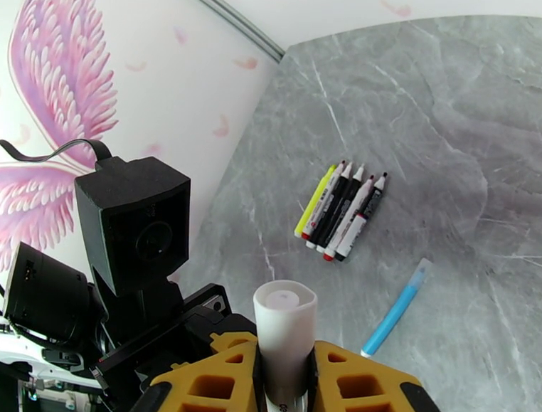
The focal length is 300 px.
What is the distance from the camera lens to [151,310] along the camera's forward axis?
136 mm

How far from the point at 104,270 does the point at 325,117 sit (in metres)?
0.488

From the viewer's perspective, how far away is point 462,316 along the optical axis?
0.250 metres

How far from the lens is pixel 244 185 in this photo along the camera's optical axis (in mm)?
622

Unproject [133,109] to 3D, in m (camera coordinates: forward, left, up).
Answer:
(0.599, 0.312, 0.214)

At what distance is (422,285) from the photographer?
0.300 meters

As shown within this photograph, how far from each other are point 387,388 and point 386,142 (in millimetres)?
400

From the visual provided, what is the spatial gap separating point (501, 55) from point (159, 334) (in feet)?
1.676

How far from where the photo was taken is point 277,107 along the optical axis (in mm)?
649

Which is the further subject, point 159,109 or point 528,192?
point 159,109

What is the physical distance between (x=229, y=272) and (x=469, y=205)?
0.422 metres

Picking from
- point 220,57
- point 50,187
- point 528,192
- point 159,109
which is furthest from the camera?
point 220,57

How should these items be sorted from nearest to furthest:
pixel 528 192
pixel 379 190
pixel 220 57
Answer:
pixel 528 192, pixel 379 190, pixel 220 57

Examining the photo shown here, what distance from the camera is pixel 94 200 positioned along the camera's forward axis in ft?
0.289

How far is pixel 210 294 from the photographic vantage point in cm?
17.4

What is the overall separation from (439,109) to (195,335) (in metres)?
0.405

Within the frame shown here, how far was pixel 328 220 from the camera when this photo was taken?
0.418 metres

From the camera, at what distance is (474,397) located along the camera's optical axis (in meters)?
0.198

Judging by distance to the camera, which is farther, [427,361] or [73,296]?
[427,361]

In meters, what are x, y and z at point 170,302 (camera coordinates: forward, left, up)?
(0.147, 0.054, -0.051)

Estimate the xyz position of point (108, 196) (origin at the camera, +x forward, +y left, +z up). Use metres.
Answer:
(0.092, 0.056, 0.003)

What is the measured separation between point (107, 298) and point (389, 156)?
1.259 feet

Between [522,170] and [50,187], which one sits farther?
[50,187]
